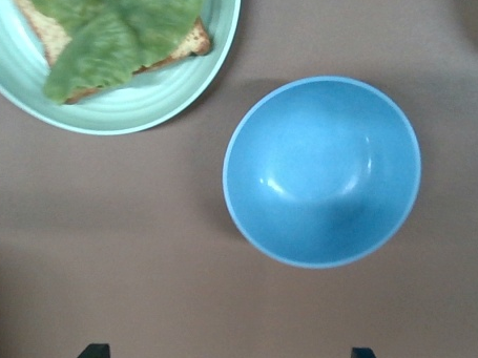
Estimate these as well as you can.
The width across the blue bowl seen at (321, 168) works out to 133 millimeters.
